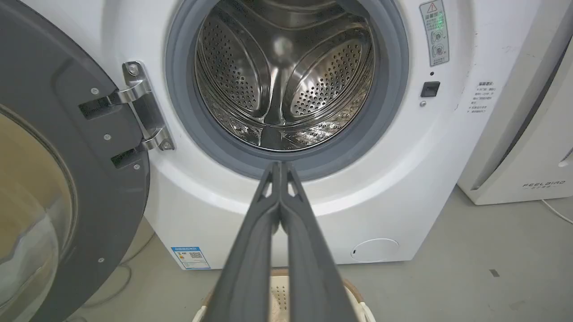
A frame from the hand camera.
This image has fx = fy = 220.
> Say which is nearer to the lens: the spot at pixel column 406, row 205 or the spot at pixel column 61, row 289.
Of the spot at pixel column 406, row 205 and the spot at pixel column 61, row 289, the lower depth value goes to the spot at pixel column 61, row 289.
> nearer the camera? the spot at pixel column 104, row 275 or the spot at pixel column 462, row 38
When the spot at pixel column 104, row 275 and the spot at pixel column 462, row 38 are compared by distance to the camera, the closer is the spot at pixel column 462, row 38.
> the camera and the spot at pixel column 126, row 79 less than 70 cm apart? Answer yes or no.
yes
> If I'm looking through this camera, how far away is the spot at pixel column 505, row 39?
From the lens, the spot at pixel column 505, row 39 is about 25.4 cm away.
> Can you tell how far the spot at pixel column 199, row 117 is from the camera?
In camera coordinates, the spot at pixel column 199, row 117 has a depth of 35.6 cm.
